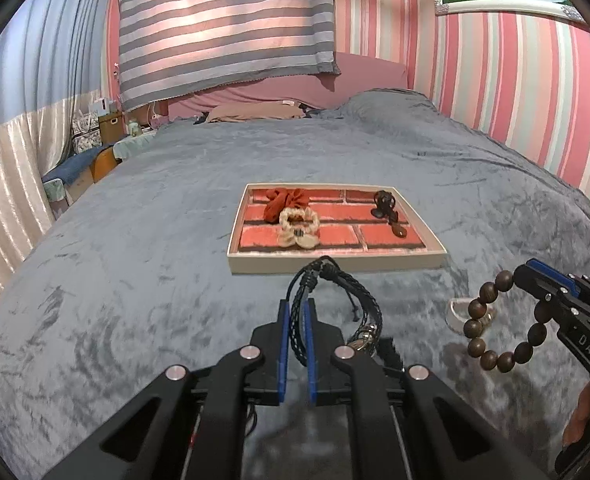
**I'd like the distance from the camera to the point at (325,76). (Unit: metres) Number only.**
1.564

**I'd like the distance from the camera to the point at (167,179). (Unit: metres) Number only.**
0.620

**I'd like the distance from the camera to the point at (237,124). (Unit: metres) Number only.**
1.274

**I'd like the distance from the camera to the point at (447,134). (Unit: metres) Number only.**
0.769

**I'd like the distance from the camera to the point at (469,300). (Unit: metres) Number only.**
0.267

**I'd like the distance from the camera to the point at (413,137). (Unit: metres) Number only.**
0.874

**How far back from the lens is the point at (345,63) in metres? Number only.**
1.534

